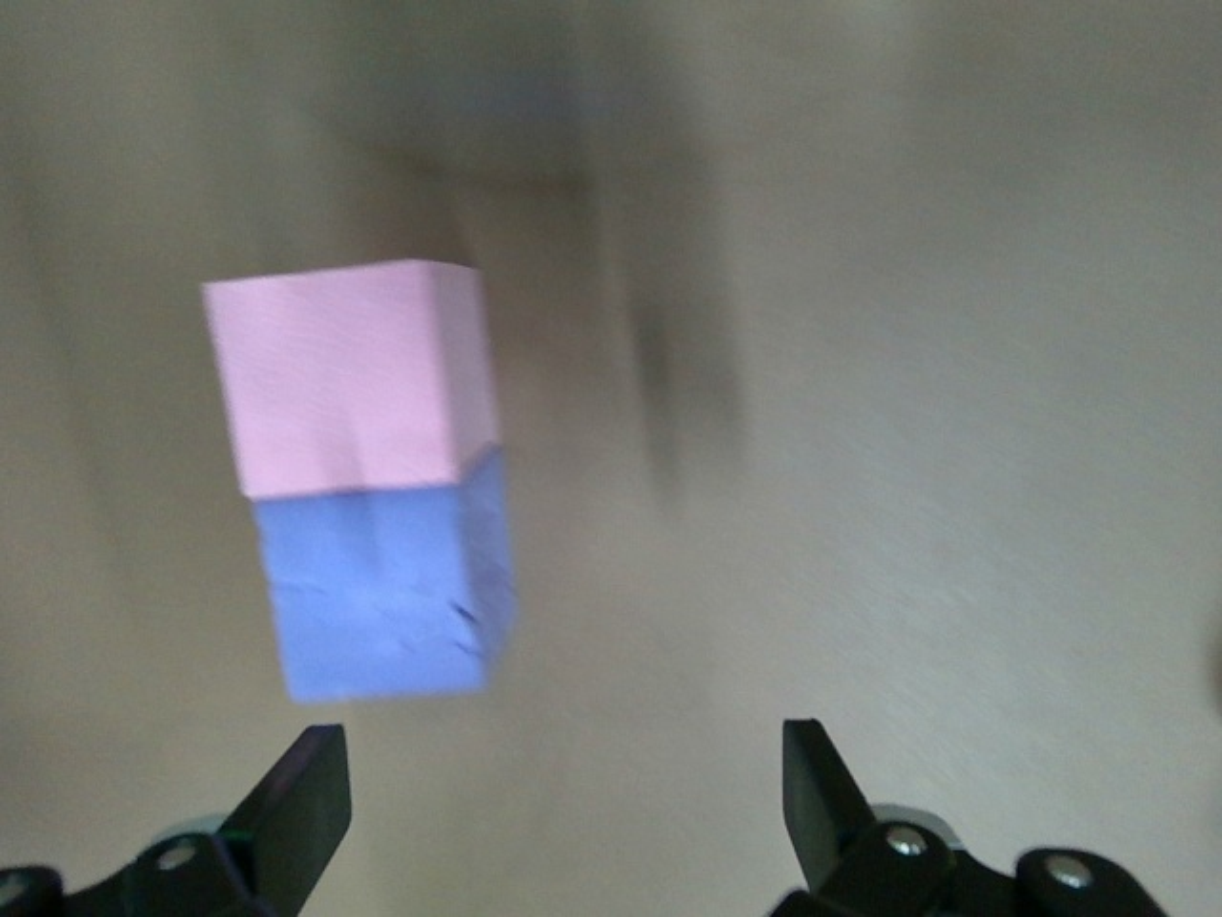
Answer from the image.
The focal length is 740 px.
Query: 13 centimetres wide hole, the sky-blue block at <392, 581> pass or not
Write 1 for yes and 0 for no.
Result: 1
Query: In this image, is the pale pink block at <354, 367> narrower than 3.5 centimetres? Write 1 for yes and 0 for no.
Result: 0
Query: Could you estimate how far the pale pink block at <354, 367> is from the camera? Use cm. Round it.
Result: 20 centimetres
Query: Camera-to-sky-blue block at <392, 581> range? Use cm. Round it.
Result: 21 centimetres
